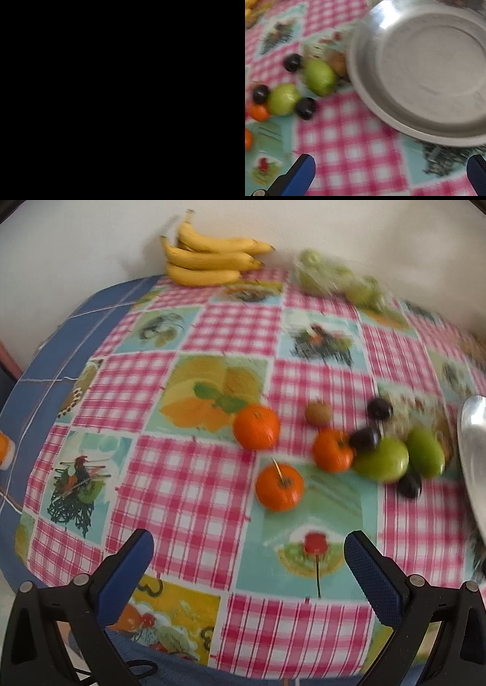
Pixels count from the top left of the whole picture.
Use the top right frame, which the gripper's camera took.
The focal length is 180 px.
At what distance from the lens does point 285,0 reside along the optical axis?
0.382 meters

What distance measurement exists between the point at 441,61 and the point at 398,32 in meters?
0.074

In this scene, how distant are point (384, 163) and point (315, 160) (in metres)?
0.080

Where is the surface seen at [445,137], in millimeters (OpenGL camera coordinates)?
(67, -33, -138)

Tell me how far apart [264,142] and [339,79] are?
14.1 centimetres

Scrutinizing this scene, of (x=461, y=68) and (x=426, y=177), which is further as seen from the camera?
(x=461, y=68)

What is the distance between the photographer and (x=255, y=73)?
29.1 cm

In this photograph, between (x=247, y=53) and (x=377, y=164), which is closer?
(x=377, y=164)

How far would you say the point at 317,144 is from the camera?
202mm

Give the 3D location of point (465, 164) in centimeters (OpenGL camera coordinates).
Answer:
(9.8, -6.7, -15.0)

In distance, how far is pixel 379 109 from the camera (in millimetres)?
164

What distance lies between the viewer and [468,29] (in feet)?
0.704

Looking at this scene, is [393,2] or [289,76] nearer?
[393,2]

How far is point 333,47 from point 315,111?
99mm

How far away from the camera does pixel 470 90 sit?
181 millimetres

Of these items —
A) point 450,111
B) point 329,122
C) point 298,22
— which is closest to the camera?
point 450,111

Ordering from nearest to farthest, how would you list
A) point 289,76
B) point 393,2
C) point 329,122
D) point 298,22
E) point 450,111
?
point 450,111, point 329,122, point 393,2, point 289,76, point 298,22

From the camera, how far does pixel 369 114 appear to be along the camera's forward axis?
0.201 metres

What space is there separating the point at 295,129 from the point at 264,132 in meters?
0.059

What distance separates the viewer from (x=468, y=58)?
0.198 meters

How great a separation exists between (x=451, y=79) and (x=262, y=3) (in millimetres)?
558

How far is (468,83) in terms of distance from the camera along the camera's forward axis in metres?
0.185

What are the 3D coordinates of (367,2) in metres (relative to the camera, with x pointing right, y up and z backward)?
(-0.001, 0.169, -0.288)
